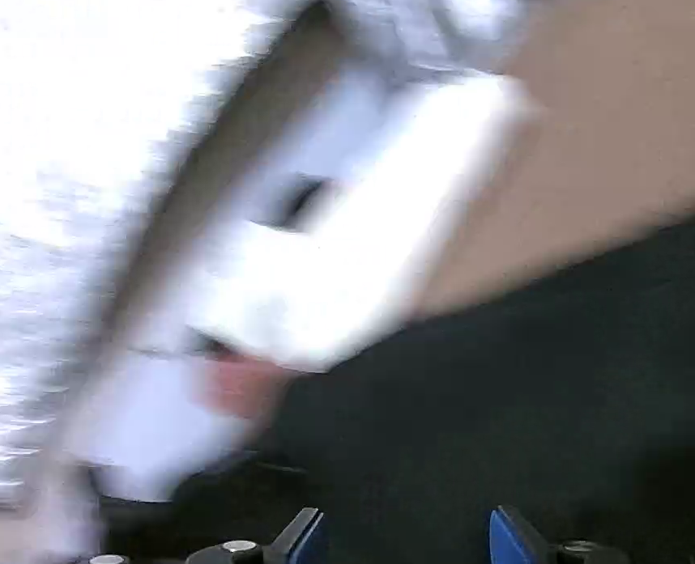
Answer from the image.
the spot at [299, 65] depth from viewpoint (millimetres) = 1116
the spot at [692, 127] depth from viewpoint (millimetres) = 301
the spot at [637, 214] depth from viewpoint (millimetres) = 299
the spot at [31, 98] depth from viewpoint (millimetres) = 948
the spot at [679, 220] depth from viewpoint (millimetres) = 266
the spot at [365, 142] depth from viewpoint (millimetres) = 1159
